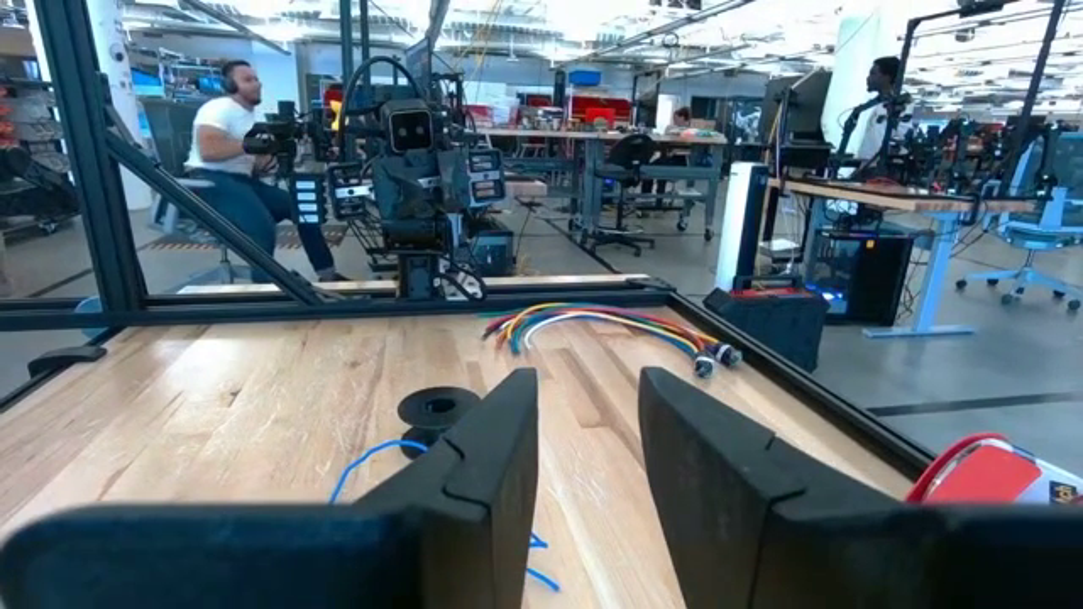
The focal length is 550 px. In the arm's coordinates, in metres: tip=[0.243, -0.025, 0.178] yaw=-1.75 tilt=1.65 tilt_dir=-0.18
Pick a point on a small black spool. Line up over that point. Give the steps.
Small black spool: at (434, 406)
Spot straight below the gripper: below the image
Error right in the image ≈ -0.091 m
Error up in the image ≈ 0.298 m
Image right, in the arm's axes = (cos(yaw), sin(yaw)) = (cos(-1.75), sin(-1.75)) = (-0.178, -0.984)
Image up, in the arm's axes = (-sin(yaw), cos(yaw)) = (0.984, -0.178)
Move = error right × image right + error up × image up = -0.091 × (-0.178, -0.984) + 0.298 × (0.984, -0.178) = (0.309, 0.037) m
Target = tip + move = (0.243, -0.025) + (0.309, 0.037) = (0.552, 0.012) m
Length of the move = √(0.309² + 0.037²) = 0.311 m
Already lined up (within 0.02 m)? 0.311 ≥ 0.02, so no
